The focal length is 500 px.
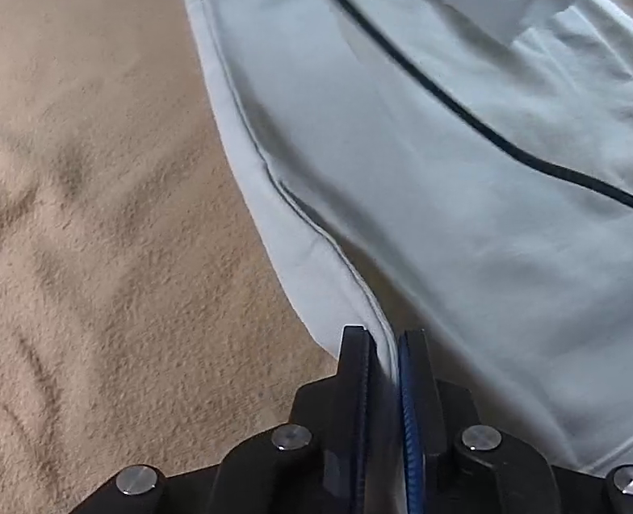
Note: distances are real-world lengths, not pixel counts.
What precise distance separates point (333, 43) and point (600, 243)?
0.491 feet

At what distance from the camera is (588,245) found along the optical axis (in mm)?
180

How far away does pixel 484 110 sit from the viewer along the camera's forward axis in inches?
8.24

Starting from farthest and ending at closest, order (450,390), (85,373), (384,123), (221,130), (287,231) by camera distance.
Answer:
(384,123)
(221,130)
(287,231)
(85,373)
(450,390)

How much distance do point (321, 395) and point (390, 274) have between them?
0.238ft

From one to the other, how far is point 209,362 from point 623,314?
0.151m

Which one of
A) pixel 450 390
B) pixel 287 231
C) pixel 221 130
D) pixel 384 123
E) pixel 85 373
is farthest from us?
pixel 384 123

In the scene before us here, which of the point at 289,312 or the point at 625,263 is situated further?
the point at 625,263

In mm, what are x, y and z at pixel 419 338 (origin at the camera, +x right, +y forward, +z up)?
(23, 112, -19)

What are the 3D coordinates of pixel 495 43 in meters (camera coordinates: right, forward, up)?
(0.098, 0.245, 0.118)

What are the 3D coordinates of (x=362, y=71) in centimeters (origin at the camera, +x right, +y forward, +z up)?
(2.0, 20.9, 8.2)

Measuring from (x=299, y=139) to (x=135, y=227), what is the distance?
0.231ft

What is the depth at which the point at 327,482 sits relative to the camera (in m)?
0.074

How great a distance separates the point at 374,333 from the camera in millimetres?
123

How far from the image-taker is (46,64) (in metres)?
0.186

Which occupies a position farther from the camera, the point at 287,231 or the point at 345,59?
the point at 345,59

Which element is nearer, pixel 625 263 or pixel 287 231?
pixel 287 231

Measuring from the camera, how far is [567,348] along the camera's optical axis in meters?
0.155

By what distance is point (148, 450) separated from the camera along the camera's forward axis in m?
0.121

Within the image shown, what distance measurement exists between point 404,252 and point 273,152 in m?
0.060

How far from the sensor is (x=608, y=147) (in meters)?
0.217

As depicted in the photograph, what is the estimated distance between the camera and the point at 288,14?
22.2cm

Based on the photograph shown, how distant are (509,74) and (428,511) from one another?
22.7cm
